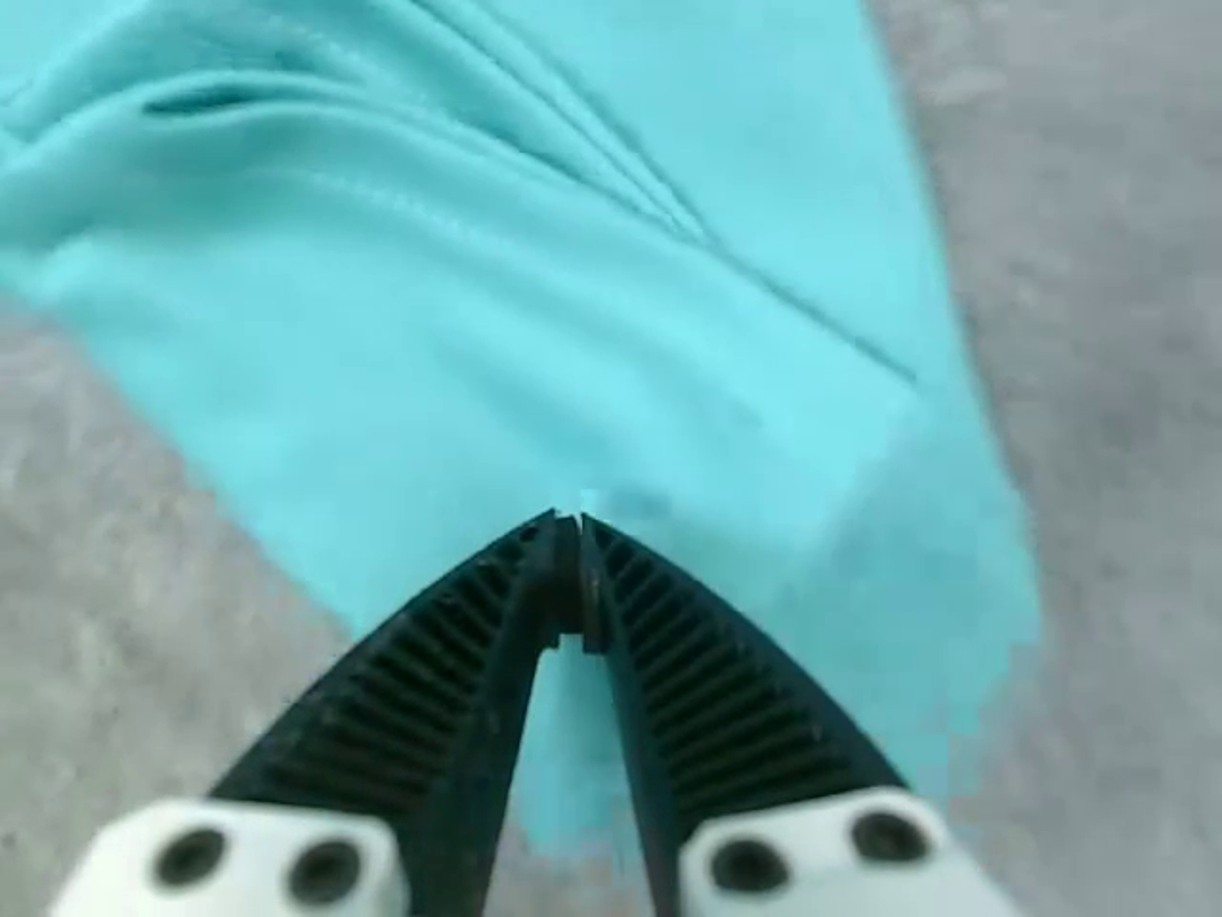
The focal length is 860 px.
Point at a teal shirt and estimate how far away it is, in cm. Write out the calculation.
Location: (478, 289)
Edge pixels: (134, 401), (980, 401)
Apparent size = 980 − 134 = 846 px
True size ≈ 14.5 cm
Depth = focal length × true size ÷ apparent size = 860 × 14.5 ÷ 846 = 14.7 cm
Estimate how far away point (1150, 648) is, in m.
0.182
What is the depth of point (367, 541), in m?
0.156
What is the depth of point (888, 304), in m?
0.145
